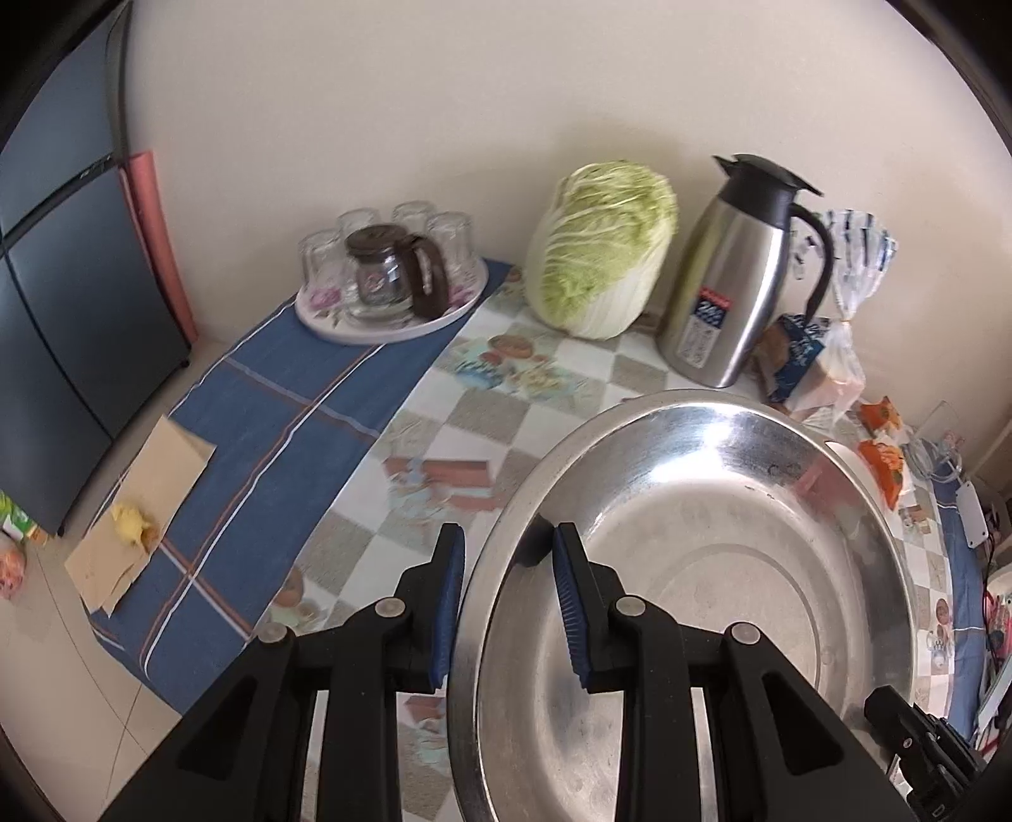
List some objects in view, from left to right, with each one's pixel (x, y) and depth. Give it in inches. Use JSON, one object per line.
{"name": "clear drinking glass", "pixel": [322, 254], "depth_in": 17.0}
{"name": "white floral tray", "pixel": [332, 324], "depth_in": 18.1}
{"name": "clear drinking glass", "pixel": [350, 221], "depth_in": 18.6}
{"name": "glass coffee pot", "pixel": [397, 274], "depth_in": 16.1}
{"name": "clear drinking glass", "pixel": [414, 216], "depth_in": 18.8}
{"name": "clear drinking glass", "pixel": [451, 232], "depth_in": 18.2}
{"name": "green napa cabbage", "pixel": [594, 260], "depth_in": 13.8}

